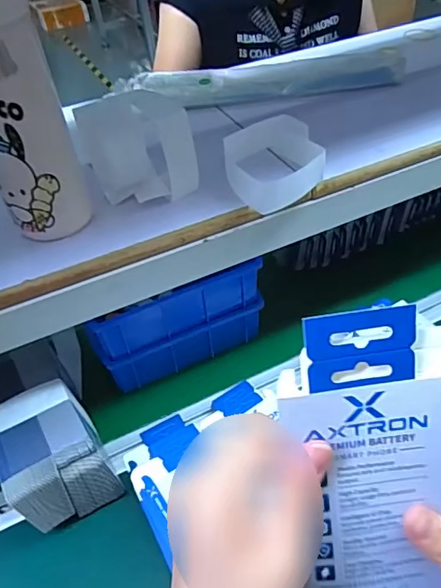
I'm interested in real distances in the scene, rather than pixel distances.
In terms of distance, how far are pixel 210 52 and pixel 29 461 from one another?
840 millimetres

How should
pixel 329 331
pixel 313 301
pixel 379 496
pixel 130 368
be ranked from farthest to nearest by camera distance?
pixel 313 301
pixel 130 368
pixel 379 496
pixel 329 331

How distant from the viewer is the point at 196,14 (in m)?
0.955

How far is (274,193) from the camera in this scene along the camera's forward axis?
415 millimetres

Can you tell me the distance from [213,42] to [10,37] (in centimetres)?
74.3

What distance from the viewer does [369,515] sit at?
229 mm

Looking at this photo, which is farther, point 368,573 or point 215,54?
point 215,54

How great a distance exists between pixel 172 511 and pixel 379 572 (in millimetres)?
110

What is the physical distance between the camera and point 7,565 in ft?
1.475

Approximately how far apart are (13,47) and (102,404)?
38.7cm

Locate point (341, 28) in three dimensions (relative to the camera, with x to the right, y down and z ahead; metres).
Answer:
(0.251, -0.541, 1.029)

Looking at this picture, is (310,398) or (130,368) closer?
(310,398)

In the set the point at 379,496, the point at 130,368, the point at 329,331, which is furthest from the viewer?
the point at 130,368

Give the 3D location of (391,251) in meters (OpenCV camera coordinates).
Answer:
(0.301, -0.073, 0.849)

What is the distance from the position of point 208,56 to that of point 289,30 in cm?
17.4

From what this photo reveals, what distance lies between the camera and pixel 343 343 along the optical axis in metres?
0.205

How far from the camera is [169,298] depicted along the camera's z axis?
20.48 inches

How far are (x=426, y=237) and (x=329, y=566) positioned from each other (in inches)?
26.55

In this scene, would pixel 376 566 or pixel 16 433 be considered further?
pixel 16 433

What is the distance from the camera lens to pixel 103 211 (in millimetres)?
434

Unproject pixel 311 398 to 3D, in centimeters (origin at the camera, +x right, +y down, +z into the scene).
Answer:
(4.1, 4.7, 21.4)

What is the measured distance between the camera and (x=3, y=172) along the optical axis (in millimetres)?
372

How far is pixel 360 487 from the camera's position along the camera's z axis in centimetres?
22.5
